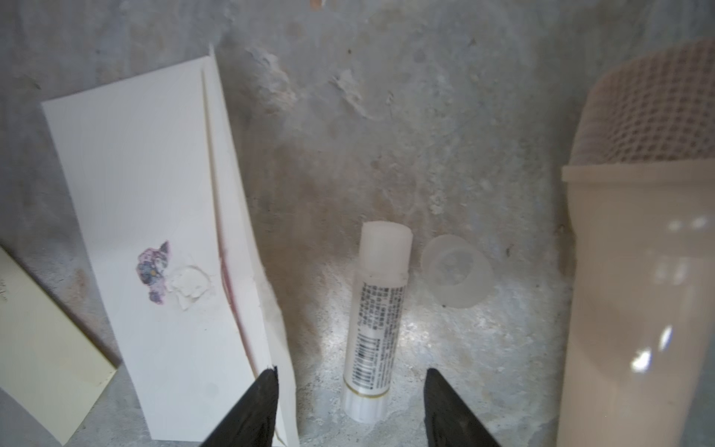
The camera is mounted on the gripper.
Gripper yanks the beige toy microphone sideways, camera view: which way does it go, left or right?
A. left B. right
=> A.
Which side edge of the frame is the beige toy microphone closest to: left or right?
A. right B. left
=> A.
